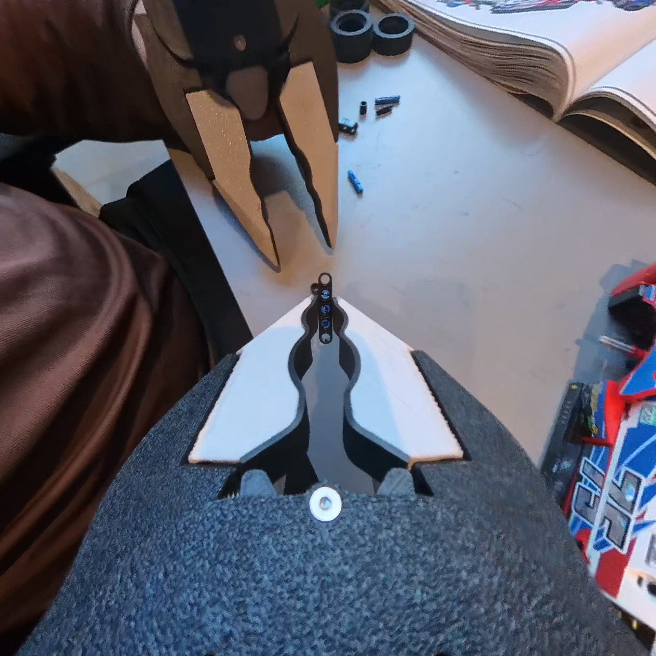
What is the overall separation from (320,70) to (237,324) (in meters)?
0.214

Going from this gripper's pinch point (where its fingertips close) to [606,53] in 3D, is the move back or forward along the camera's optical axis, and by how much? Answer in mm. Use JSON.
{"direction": "forward", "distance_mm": 72}

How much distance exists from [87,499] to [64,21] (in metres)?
0.330

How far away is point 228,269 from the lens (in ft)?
0.717

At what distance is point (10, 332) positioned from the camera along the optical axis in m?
0.155

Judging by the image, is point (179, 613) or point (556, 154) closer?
point (179, 613)

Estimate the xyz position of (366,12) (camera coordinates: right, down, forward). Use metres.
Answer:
(0.041, -0.337, 0.294)

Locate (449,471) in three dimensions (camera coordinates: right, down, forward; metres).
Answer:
(0.027, 0.032, 0.061)

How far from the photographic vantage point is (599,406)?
0.149m

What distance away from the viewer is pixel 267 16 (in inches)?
5.43

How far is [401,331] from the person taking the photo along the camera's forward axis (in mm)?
193

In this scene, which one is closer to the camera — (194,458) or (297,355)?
(194,458)

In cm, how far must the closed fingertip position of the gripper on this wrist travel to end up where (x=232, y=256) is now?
11.2

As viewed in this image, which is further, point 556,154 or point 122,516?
point 556,154

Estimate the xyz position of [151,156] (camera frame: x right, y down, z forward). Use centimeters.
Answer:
(-78.4, -76.1, 122.2)

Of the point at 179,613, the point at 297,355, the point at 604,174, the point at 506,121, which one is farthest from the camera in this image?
the point at 506,121

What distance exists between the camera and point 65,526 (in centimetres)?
18.1

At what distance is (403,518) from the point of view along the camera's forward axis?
1.96 inches

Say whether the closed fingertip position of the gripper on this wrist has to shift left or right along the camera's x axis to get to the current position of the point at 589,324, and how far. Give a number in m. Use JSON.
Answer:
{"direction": "right", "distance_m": 0.176}

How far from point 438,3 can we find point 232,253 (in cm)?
33.6

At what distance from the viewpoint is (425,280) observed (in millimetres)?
204

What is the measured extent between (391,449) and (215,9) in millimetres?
206

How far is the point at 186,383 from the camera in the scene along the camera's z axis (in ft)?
0.817

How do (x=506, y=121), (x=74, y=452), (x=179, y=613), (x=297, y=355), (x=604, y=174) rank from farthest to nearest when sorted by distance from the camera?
(x=506, y=121) → (x=604, y=174) → (x=74, y=452) → (x=297, y=355) → (x=179, y=613)

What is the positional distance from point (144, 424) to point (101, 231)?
0.176m

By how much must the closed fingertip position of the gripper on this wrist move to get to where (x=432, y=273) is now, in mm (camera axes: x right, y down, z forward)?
(78, -27, 53)

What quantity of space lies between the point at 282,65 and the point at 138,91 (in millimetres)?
149
